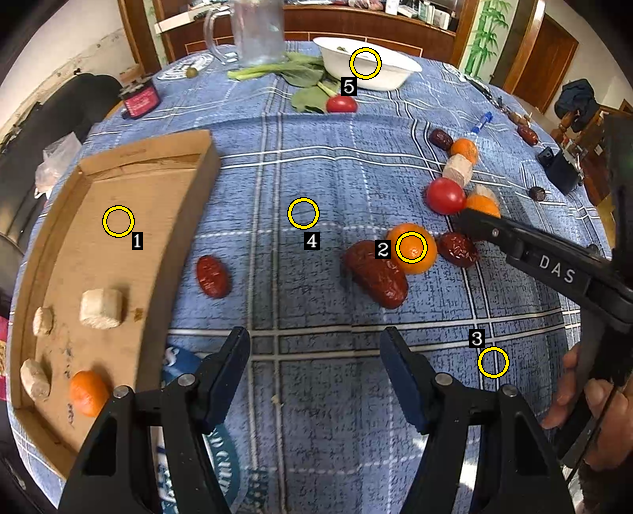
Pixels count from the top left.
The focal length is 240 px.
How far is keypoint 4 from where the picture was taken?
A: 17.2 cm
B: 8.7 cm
A: 17.2 cm
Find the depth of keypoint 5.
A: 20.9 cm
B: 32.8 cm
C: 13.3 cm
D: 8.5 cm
A: 20.9 cm
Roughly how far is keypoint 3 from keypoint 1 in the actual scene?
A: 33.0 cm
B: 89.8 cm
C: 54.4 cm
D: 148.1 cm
A: 33.0 cm
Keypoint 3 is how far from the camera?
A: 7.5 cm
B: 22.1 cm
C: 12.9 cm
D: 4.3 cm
C: 12.9 cm
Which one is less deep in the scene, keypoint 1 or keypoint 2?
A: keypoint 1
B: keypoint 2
B: keypoint 2
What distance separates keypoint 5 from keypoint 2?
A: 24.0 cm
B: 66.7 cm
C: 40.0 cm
A: 24.0 cm
